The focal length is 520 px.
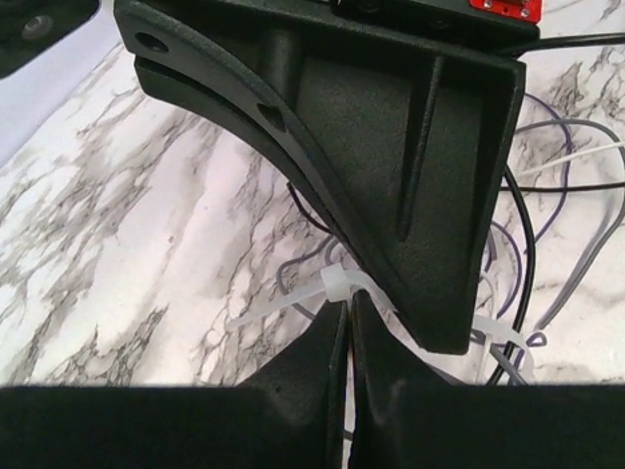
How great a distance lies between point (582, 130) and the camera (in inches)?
11.38

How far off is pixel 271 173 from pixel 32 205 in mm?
251

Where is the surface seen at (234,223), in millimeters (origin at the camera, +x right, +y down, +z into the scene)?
(-54, -7, 370)

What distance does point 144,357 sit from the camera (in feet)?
1.115

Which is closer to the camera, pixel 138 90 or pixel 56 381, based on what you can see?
pixel 56 381

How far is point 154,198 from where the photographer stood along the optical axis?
16.72 inches

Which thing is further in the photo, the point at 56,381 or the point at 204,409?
the point at 56,381

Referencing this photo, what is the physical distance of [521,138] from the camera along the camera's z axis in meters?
0.305

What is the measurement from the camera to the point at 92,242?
0.427 meters

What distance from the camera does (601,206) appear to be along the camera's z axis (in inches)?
10.26

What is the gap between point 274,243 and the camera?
1.128 feet

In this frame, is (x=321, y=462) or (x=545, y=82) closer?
(x=321, y=462)

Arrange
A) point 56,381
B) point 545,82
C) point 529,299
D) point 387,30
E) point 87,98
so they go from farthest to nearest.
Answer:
point 87,98
point 56,381
point 545,82
point 529,299
point 387,30

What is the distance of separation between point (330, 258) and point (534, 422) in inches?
11.32

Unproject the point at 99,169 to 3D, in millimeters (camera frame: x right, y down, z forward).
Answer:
(-188, -58, 481)

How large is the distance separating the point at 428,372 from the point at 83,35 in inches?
25.71

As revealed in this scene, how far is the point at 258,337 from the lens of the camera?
0.311 meters

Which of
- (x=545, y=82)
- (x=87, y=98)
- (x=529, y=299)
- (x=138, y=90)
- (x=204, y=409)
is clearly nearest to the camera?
(x=204, y=409)

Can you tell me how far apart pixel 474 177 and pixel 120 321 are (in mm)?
295

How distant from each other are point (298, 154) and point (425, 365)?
0.219 ft

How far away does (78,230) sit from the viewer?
1.458ft

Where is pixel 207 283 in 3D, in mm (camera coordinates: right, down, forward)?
(-68, 33, 351)

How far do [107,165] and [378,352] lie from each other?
435mm
